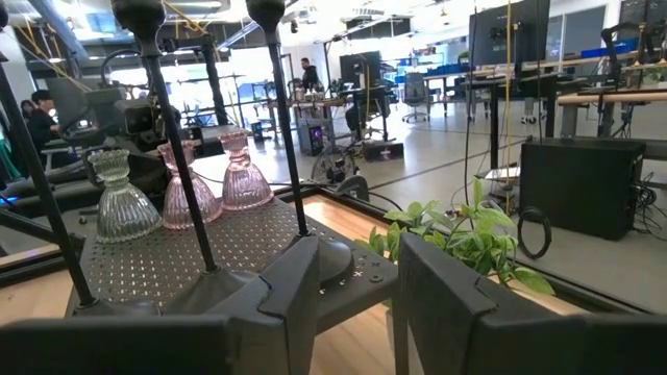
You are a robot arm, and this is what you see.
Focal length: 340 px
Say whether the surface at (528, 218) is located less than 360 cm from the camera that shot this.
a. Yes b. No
a.
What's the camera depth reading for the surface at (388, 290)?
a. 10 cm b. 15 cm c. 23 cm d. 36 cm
c.
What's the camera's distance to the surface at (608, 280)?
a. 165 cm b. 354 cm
a.
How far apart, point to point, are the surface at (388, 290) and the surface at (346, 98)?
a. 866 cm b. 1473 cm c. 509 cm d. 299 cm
c.
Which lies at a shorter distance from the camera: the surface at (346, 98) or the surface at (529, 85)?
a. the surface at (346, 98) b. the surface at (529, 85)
b.
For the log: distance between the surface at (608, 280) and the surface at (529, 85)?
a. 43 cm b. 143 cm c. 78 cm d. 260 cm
b.
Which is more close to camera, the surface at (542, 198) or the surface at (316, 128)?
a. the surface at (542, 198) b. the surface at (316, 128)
a.
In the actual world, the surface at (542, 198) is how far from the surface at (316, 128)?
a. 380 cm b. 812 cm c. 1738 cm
a.
